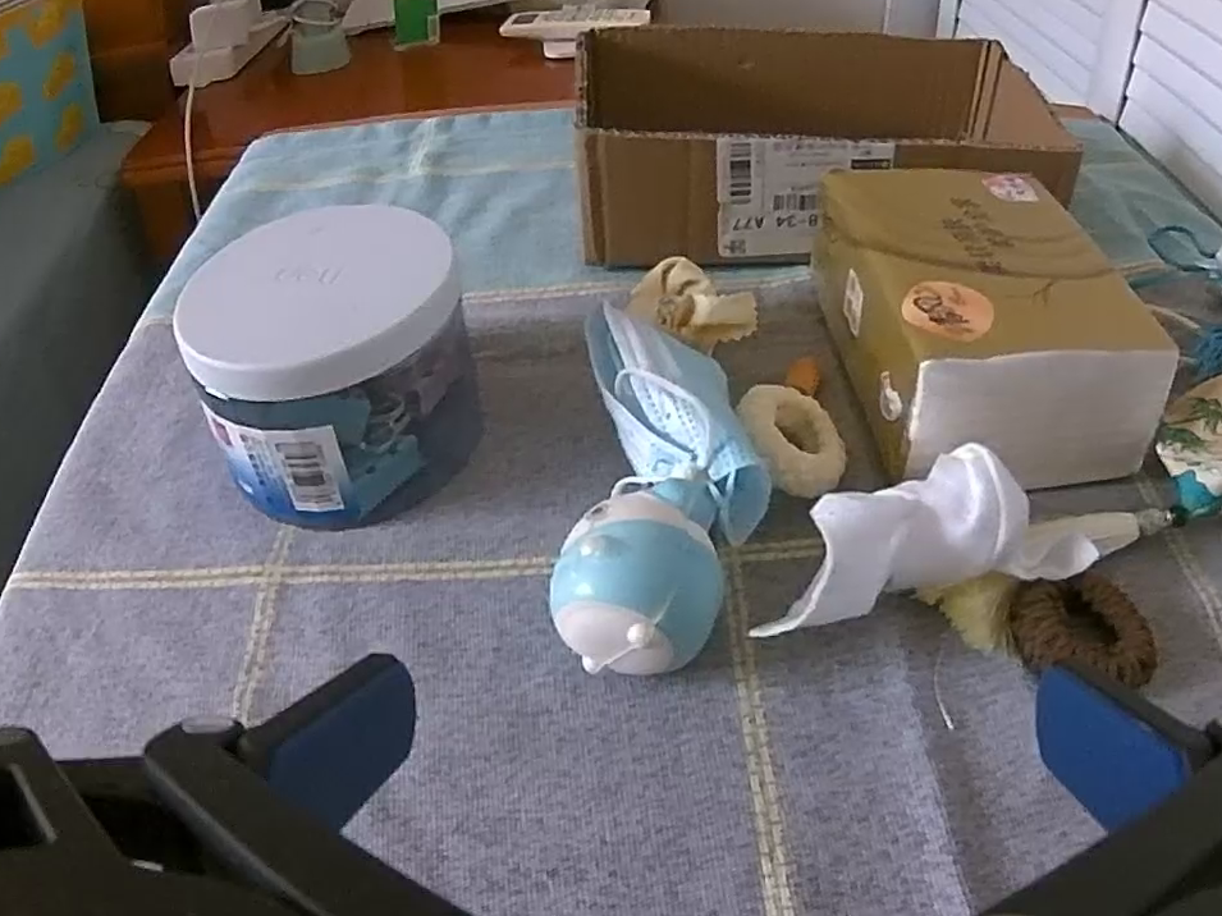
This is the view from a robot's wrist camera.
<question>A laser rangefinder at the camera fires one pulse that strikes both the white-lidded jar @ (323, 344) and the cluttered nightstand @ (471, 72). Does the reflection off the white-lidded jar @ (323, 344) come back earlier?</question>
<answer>yes</answer>
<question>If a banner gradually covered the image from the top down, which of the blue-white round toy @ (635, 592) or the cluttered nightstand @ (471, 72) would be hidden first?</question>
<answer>the cluttered nightstand</answer>
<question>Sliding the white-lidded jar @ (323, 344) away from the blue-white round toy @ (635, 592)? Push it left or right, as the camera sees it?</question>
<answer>left</answer>
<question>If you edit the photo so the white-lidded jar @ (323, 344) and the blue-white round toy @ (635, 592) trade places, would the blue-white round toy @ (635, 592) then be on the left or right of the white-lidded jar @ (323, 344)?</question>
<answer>left</answer>
